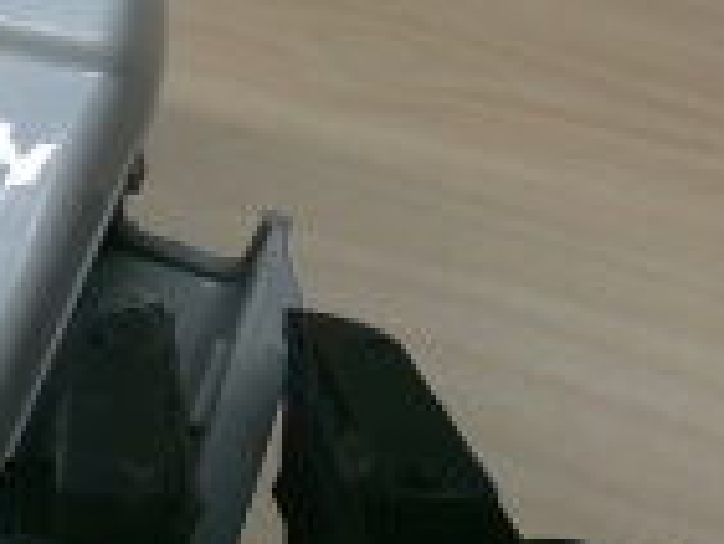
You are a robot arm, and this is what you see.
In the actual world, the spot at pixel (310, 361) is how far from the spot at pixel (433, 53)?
Roughly 186mm.

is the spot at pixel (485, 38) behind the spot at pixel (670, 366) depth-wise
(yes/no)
Yes.

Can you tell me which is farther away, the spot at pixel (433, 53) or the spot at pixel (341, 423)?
The spot at pixel (433, 53) lies farther out.

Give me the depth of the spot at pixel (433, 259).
It's about 245mm away.

